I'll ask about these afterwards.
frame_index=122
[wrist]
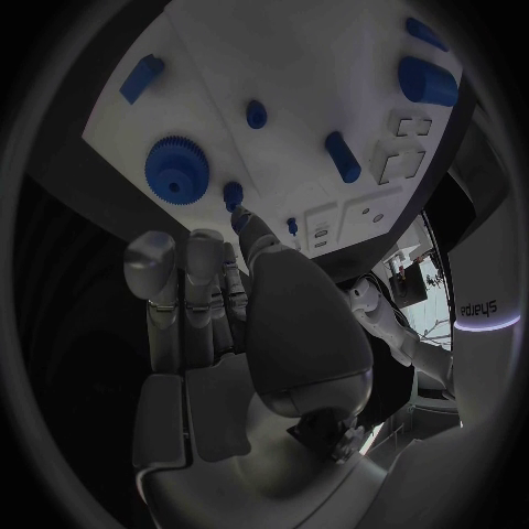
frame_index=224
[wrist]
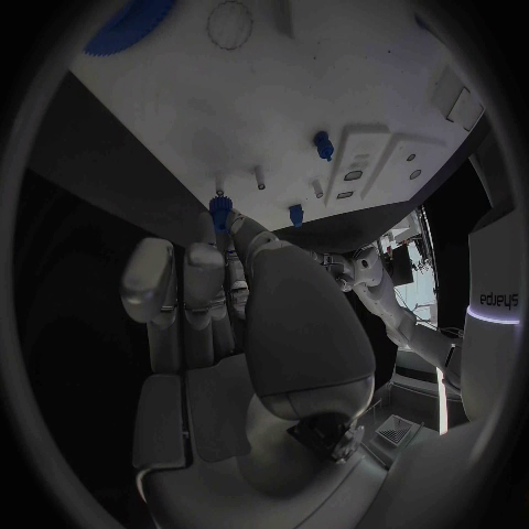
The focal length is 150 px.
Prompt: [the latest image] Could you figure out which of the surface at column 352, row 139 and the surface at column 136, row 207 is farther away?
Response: the surface at column 136, row 207

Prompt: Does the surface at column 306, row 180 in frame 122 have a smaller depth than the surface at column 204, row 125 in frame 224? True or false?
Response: false

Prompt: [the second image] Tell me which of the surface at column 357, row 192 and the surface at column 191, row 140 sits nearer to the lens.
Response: the surface at column 191, row 140

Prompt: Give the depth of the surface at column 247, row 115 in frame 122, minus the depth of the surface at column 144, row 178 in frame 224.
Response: -0.033 m

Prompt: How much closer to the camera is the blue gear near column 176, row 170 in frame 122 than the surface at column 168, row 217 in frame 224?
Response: 0.078 m

